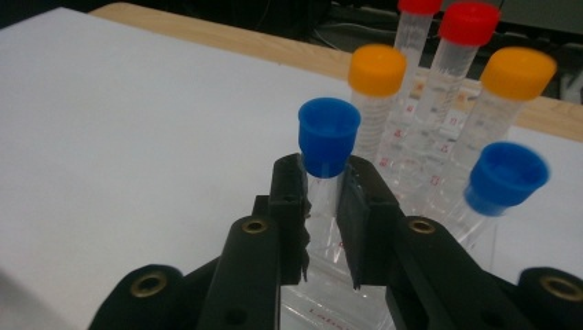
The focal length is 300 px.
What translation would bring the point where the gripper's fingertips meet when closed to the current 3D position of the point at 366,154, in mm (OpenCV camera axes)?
(24, -11, 16)

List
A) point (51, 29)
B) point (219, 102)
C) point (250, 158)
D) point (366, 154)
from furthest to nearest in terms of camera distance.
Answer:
point (51, 29), point (219, 102), point (250, 158), point (366, 154)

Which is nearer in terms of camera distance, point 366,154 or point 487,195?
point 487,195

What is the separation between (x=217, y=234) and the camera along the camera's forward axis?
198 millimetres

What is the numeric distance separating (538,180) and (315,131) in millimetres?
62

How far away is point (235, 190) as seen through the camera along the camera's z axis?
0.733 ft

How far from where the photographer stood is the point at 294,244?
7.7 centimetres

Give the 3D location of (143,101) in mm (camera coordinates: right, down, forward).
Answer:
(-149, -64, 302)

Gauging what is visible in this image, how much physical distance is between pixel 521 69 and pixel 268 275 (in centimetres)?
11.4

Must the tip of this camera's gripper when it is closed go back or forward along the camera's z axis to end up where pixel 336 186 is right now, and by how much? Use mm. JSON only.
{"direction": "back", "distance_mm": 31}

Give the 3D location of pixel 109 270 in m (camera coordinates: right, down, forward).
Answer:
(-0.112, 0.065, 0.183)

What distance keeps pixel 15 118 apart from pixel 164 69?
0.148 meters

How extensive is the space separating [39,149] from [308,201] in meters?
0.285

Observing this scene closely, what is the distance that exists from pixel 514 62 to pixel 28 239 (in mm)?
287

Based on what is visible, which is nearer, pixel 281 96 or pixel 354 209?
pixel 354 209

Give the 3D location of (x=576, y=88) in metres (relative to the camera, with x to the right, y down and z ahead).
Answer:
(1.222, -0.324, 1.272)

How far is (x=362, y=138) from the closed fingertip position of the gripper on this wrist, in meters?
0.035

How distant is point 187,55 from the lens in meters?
0.364

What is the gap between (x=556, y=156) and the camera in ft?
0.794

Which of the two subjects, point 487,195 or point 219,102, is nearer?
point 487,195

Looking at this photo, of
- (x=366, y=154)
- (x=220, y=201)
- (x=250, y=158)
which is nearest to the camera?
(x=366, y=154)

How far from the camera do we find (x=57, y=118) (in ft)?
0.938

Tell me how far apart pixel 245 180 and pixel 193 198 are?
0.040 metres

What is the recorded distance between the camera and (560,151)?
0.245 metres

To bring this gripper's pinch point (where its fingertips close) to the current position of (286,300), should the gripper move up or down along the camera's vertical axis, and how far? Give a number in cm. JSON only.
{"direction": "down", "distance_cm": 6.2}

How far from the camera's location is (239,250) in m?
0.061

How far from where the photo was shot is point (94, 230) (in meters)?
0.203
